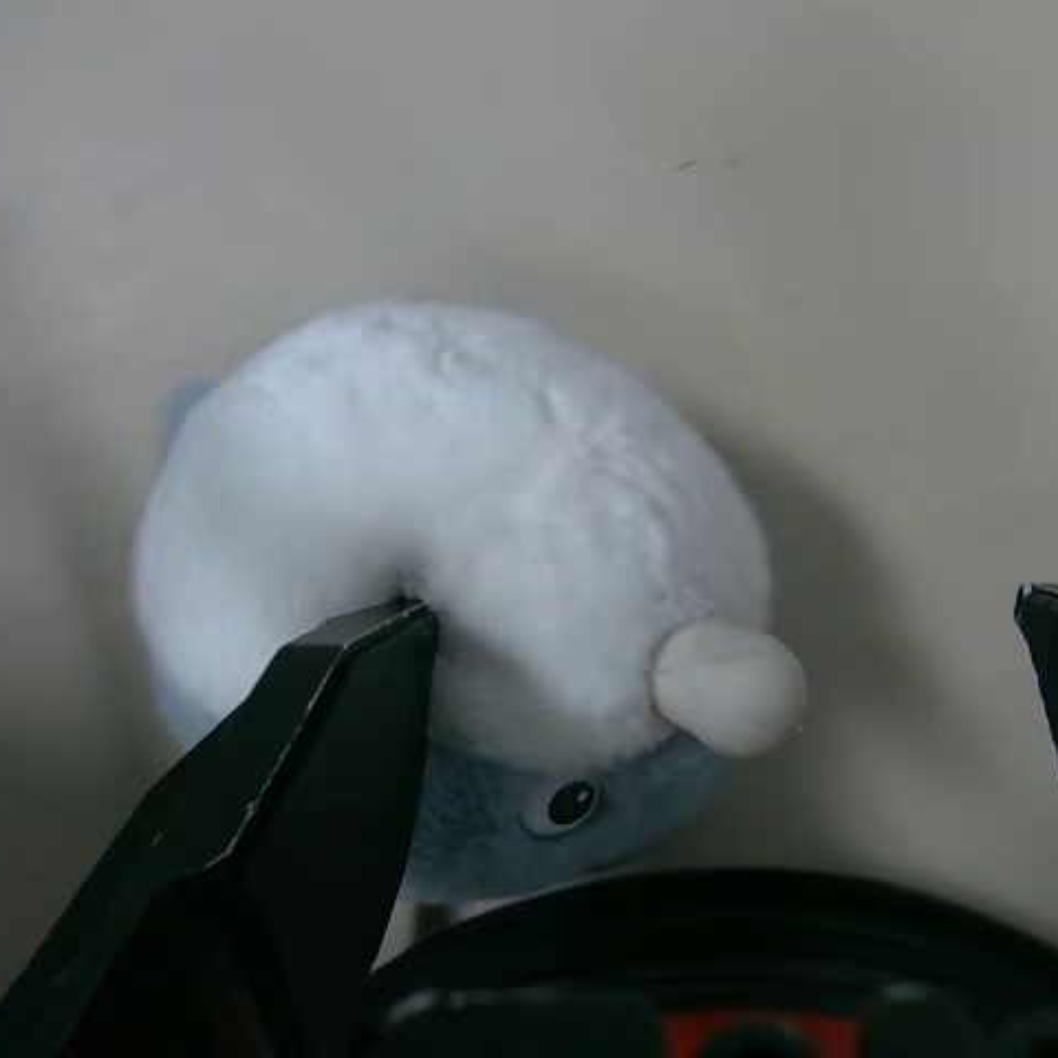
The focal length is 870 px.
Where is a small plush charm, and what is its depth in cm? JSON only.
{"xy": [450, 457], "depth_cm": 9.7}
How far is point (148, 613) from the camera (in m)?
0.112
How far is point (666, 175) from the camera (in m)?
0.177
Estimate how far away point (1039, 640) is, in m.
0.097
